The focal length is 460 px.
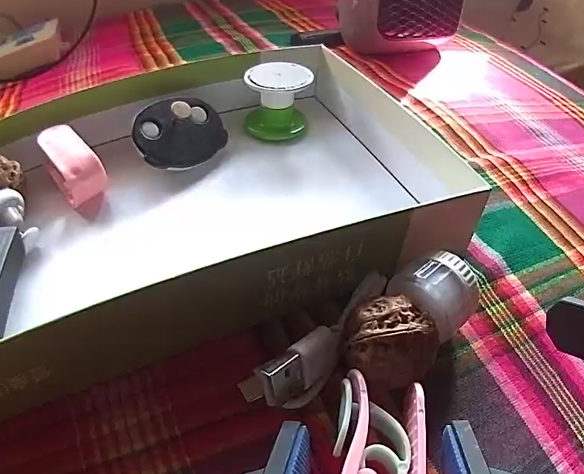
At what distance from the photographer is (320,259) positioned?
14.0cm

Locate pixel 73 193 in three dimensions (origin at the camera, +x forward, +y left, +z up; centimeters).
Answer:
(18.4, 9.5, 2.2)

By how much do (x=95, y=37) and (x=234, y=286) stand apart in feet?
1.262

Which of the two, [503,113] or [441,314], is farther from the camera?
[503,113]

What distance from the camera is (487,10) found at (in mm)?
620

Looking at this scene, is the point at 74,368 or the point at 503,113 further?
the point at 503,113

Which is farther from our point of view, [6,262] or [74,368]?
[6,262]

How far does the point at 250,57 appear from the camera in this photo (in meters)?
0.238

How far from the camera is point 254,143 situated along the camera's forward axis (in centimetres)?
23.1

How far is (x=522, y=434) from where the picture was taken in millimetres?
122

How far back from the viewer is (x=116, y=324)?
119 millimetres

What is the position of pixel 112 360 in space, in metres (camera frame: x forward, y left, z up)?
(0.128, 0.056, -0.035)

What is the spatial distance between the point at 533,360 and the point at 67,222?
200 millimetres

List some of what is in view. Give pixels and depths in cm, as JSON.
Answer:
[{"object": "plaid cloth", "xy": [560, 200], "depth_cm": 21.5}]

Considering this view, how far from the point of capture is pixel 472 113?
0.281 metres

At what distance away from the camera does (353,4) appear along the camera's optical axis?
31.1 centimetres

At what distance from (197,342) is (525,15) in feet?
2.467

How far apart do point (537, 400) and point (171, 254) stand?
0.145 meters
